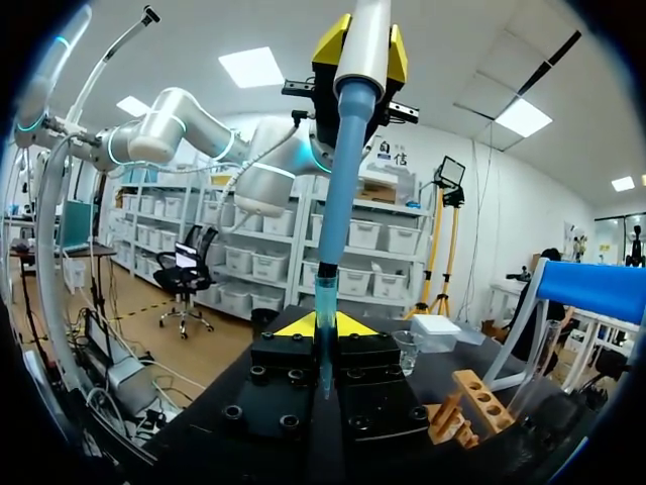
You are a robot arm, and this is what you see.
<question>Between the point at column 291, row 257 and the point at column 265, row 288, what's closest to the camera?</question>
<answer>point at column 291, row 257</answer>
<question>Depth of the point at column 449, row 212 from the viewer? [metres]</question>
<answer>2.21</answer>
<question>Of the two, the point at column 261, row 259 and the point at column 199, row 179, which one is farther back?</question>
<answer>point at column 199, row 179</answer>
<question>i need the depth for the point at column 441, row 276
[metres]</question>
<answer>2.17</answer>
